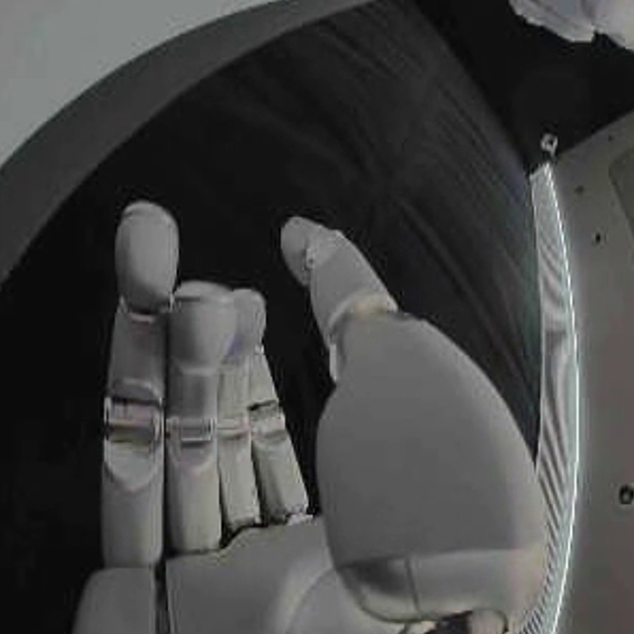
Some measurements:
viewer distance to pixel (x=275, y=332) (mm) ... 597
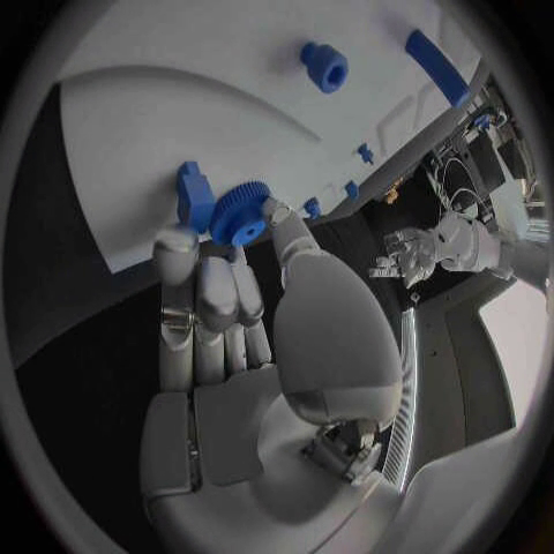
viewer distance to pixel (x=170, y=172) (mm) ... 64
